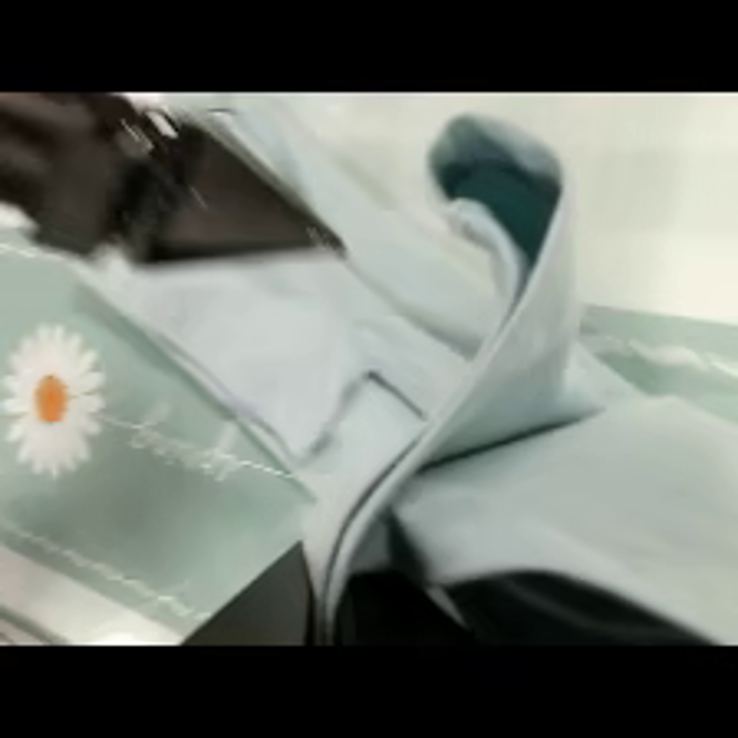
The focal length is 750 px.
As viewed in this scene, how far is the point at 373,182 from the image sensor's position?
0.471 meters

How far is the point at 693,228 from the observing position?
38.4 centimetres

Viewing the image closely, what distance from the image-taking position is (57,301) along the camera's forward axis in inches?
24.51

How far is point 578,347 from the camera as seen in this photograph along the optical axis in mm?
408

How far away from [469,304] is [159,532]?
28.1 cm

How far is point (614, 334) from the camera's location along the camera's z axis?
1.311ft

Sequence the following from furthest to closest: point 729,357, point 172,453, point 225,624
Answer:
point 172,453
point 729,357
point 225,624

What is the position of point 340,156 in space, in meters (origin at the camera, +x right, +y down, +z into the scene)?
(0.013, -0.163, 0.485)

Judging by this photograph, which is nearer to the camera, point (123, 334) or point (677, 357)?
point (677, 357)

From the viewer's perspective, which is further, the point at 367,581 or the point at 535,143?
the point at 535,143

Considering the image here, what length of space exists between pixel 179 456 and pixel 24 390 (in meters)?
0.180

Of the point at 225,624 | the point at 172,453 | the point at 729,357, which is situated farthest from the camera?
the point at 172,453

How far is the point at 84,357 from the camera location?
1.983 ft

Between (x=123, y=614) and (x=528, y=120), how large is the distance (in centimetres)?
43.8

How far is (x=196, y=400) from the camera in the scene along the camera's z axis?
1.781 ft

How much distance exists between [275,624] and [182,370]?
427 mm

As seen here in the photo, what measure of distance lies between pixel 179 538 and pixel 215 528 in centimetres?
3.5

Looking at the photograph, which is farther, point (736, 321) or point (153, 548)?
point (153, 548)

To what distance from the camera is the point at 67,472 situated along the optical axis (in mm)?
609

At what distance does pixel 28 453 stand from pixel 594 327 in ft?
1.515

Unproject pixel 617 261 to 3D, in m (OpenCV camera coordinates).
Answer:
(0.158, -0.079, 0.401)

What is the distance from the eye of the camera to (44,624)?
614mm

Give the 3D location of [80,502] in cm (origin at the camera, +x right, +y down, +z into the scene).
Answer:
(-19.0, 7.3, 59.9)
